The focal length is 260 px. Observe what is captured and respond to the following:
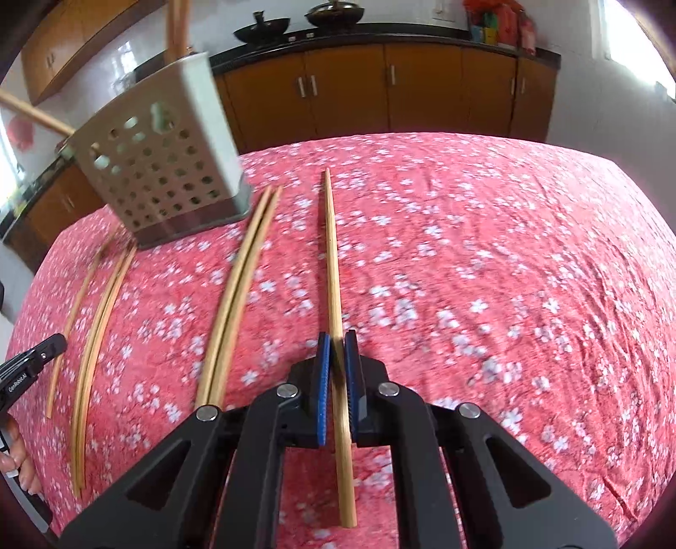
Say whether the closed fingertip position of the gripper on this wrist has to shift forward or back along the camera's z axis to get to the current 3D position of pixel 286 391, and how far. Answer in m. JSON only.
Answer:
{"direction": "back", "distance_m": 0.052}

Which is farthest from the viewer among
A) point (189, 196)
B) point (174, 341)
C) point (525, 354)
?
point (189, 196)

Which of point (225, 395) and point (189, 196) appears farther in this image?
point (189, 196)

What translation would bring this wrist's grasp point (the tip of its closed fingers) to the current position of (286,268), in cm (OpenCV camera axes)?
(-3.4, -4.0, 4.0)

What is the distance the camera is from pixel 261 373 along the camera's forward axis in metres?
0.13

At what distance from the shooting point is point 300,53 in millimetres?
851

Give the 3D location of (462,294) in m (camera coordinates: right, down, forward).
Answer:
(0.073, 0.012, 0.140)

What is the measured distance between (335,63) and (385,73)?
0.24m

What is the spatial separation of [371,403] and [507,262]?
13.8 centimetres

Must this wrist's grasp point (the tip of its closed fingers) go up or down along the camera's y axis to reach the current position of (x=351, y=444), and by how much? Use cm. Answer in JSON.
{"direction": "down", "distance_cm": 4.0}

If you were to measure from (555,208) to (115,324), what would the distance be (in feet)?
1.35

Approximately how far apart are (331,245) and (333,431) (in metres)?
0.11

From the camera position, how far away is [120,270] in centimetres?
19.7

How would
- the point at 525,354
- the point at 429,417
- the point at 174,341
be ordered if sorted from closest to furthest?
the point at 429,417 < the point at 525,354 < the point at 174,341

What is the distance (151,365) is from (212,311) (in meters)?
0.06

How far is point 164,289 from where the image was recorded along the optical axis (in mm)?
171

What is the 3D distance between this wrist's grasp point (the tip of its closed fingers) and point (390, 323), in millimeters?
30

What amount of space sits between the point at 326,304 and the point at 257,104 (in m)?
1.27

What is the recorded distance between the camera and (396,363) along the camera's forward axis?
0.12m

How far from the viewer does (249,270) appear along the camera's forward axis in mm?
166

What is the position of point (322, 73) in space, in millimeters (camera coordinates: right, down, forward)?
(-71, -928, 942)

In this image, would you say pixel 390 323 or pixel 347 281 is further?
pixel 347 281

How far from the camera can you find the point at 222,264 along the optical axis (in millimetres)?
180

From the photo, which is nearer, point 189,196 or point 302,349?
point 302,349

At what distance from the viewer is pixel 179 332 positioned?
0.479 ft

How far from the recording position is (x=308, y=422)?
0.07 m

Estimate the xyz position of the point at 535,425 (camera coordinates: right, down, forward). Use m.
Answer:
(0.099, 0.075, 0.085)
